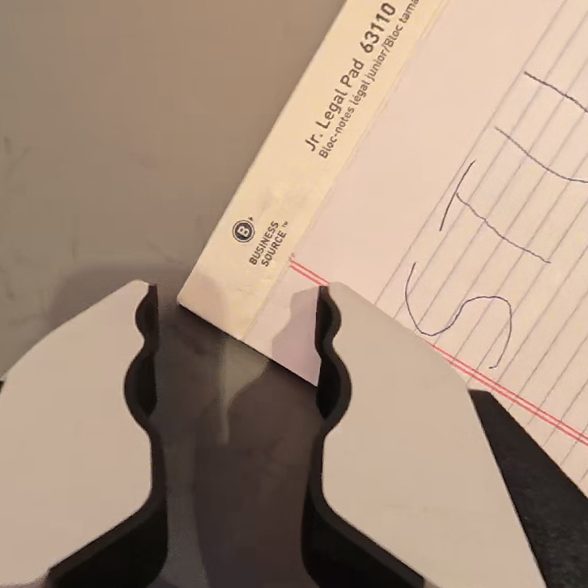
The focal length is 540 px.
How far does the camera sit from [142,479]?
0.072 m

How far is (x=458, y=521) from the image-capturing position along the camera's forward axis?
0.235 ft

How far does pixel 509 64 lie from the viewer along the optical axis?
154 mm

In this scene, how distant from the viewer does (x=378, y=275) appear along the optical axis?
15.3cm

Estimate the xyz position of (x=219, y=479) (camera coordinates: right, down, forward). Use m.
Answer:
(-0.023, 0.055, 0.153)

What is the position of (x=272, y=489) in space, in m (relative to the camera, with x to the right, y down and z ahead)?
(-0.007, 0.057, 0.153)

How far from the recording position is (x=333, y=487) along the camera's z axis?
0.074 metres

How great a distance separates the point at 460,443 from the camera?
84mm

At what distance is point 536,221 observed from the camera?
15.3 cm

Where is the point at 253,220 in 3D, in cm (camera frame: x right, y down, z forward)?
(-1.3, -2.1, 15.4)

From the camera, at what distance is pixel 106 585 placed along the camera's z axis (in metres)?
0.065

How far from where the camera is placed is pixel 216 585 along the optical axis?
0.153m
